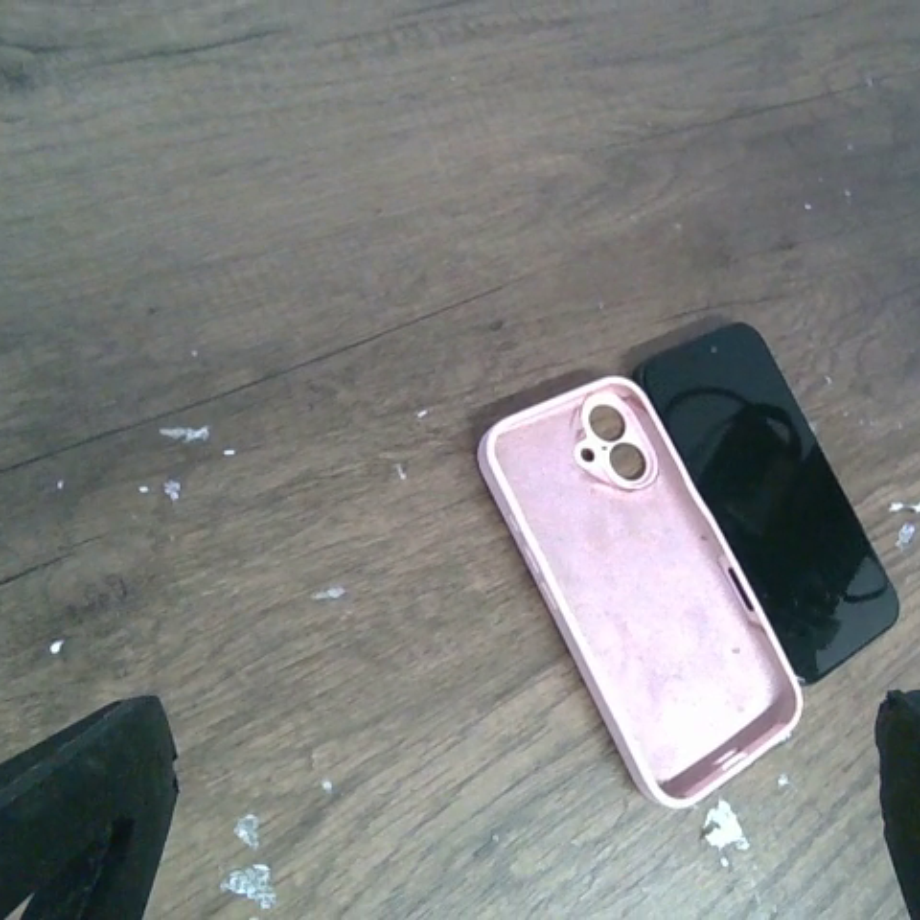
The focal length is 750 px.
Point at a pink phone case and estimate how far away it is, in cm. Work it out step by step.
Position in the image: (673, 646)
Opposite edges: (550, 399), (737, 772)
Span in the image = sqrt((737 - 550)**2 + (772 - 399)**2) = 417 px
Physical span ~ 15.4 cm
Depth = focal length * physical span / span in the image = 750 * 15.4 / 417 = 27.7 cm
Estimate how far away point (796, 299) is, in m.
0.364
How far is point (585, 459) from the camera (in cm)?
29.5
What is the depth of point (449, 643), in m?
0.258
